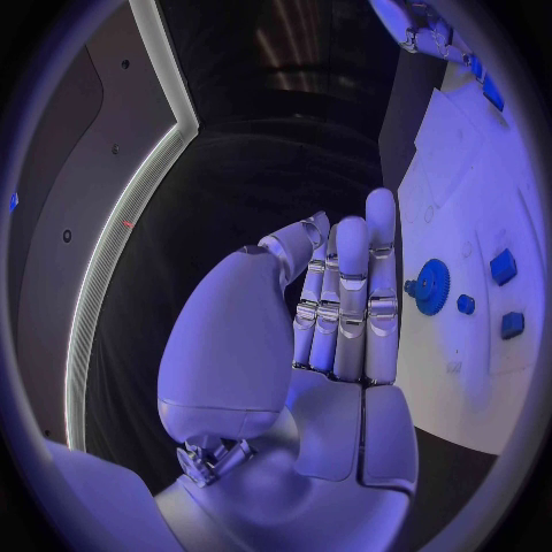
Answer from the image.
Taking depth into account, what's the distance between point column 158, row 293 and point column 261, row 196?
78.2 cm
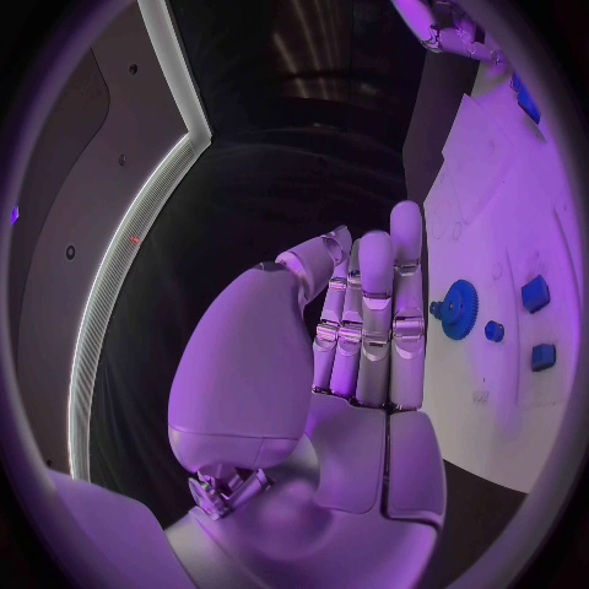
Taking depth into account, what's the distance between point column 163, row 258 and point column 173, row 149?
86.6 cm
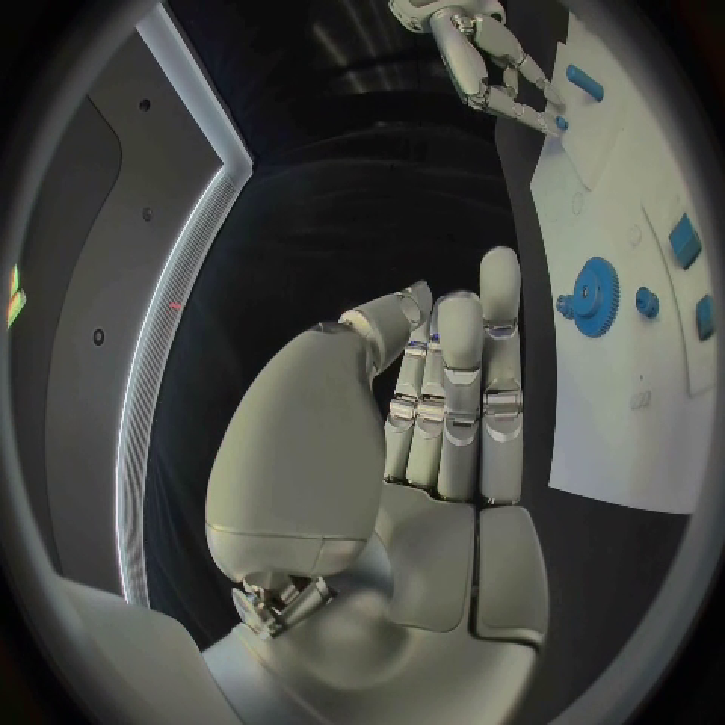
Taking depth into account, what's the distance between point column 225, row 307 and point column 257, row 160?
107.4 cm
